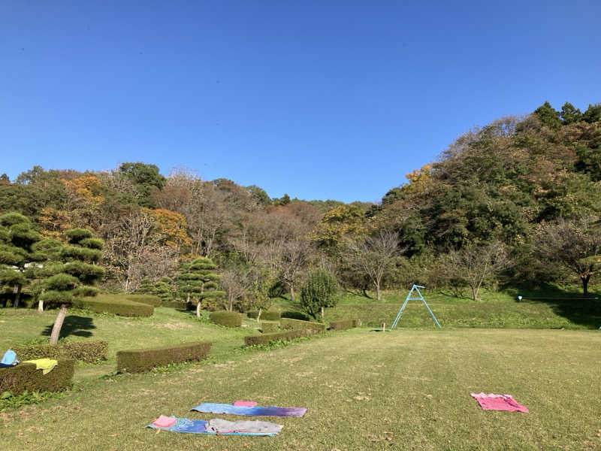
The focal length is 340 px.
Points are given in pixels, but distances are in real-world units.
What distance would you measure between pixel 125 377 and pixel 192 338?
8.43m

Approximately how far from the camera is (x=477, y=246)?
31406mm

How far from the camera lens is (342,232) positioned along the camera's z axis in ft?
126

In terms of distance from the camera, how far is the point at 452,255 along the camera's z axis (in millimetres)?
31234

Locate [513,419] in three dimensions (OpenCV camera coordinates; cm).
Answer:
(311, 283, 489)

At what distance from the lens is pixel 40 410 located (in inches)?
225

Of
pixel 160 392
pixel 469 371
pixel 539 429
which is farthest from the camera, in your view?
pixel 469 371

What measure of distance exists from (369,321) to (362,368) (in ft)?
57.6

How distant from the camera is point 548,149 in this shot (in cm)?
3756

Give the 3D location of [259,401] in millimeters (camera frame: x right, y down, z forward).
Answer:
(-741, 3174, 6062)

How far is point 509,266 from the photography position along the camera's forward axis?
29.3 m

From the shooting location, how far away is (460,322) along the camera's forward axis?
23062 millimetres

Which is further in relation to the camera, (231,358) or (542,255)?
(542,255)

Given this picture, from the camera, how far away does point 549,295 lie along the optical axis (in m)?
25.6

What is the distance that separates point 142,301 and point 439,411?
2051cm

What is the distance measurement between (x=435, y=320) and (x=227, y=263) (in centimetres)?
2481

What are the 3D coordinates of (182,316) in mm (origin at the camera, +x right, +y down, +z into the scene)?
(-7681, 5877, 21750)

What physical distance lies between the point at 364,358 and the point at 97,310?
587 inches

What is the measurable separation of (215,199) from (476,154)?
104 ft

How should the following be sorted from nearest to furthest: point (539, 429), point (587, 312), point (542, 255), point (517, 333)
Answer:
point (539, 429) → point (517, 333) → point (587, 312) → point (542, 255)

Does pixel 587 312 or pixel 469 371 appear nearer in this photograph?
pixel 469 371

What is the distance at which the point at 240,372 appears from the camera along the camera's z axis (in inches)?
347

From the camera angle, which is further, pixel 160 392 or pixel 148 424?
pixel 160 392
